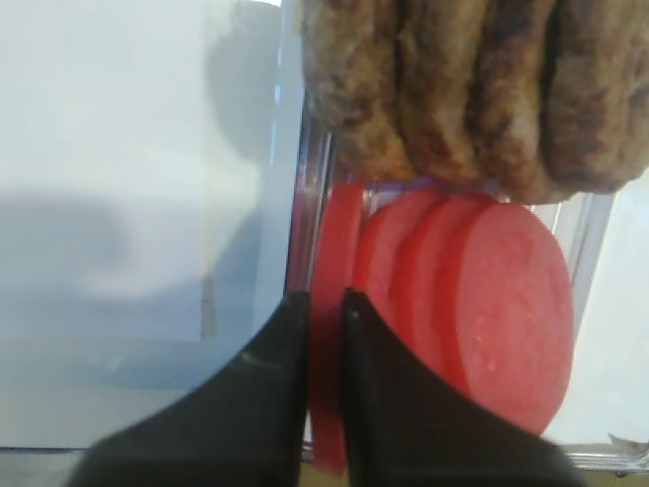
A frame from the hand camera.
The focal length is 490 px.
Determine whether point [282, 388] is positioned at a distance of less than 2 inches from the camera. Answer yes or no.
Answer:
No.
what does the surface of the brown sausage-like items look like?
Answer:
It's bumpy and mottled, with darker browned patches.
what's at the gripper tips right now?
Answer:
The tips are at a thin red piece seen edge-on.
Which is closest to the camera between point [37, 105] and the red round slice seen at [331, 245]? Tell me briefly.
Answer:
The red round slice seen at [331, 245] is nearer.
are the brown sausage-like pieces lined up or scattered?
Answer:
They're lined up side by side in a row.
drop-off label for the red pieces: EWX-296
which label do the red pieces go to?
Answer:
They go to EWX-296.
